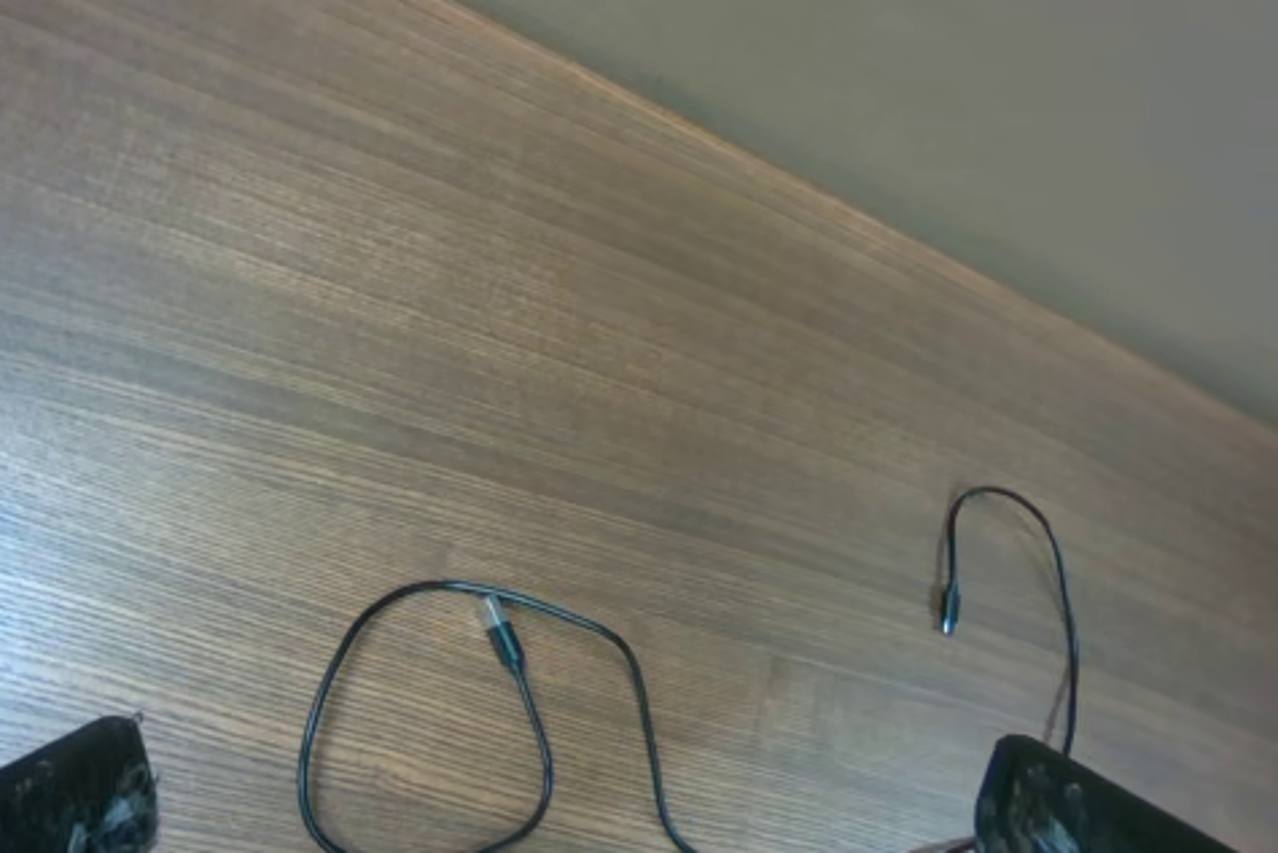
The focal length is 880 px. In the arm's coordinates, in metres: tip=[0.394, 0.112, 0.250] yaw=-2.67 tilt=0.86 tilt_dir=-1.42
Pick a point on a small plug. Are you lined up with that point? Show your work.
Small plug: at (501, 633)
Where the gripper would land if lowered vertically: (332, 771)
Offset right in the picture ≈ 0.064 m
Offset up in the picture ≈ 0.056 m
Picture right, in the arm's axes = (cos(yaw), sin(yaw)) = (cos(-2.67), sin(-2.67)) = (-0.891, -0.454)
Picture up, in the arm's axes = (-sin(yaw), cos(yaw)) = (0.454, -0.891)
Move = offset right * picture right + offset up * picture up = 0.064 * (-0.891, -0.454) + 0.056 * (0.454, -0.891) = (-0.032, -0.079) m
New position = tip + move = (0.394, 0.112) + (-0.032, -0.079) = (0.362, 0.033) m
Length of the move = sqrt((-0.032)^2 + (-0.079)^2) = 0.085 m
Lined up (within 0.02 m)? 0.085 >= 0.02, so no
